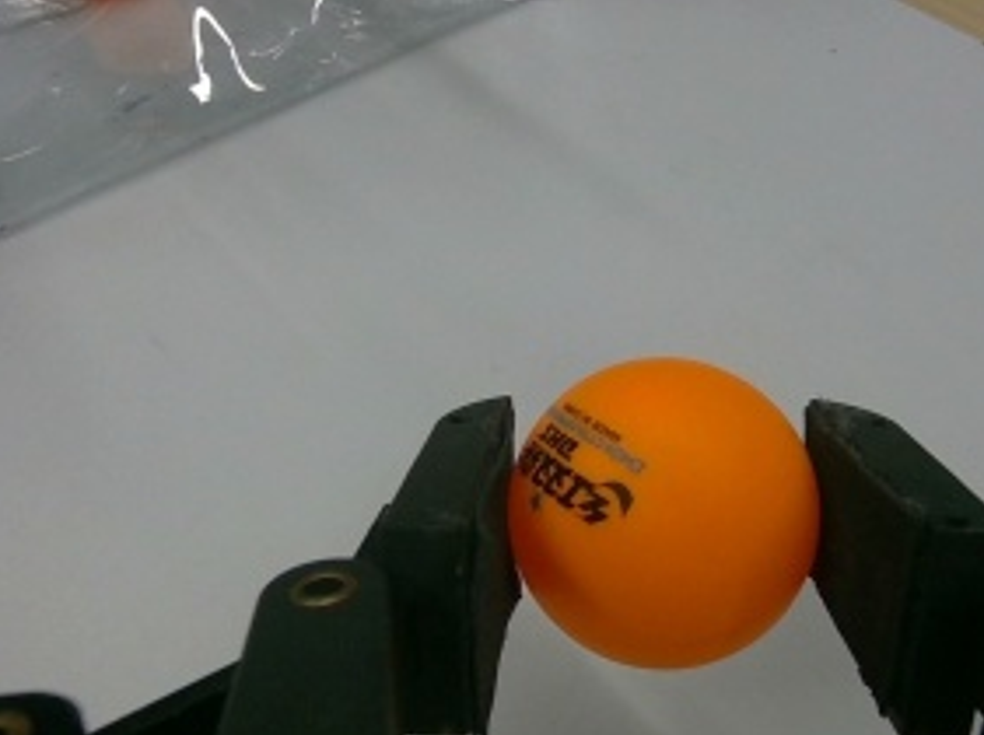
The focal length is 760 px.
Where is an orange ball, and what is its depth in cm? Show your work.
Position in the image: (663, 509)
Opposite edges: (663, 358), (663, 666)
Span in pixels = 666 - 358 = 308 px
Physical span: about 3.6 cm
Depth = focal length * physical span / span in pixels = 760 * 3.6 / 308 = 8.9 cm
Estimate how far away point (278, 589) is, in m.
0.069
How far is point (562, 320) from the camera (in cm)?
20.7
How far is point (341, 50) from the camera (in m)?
0.279
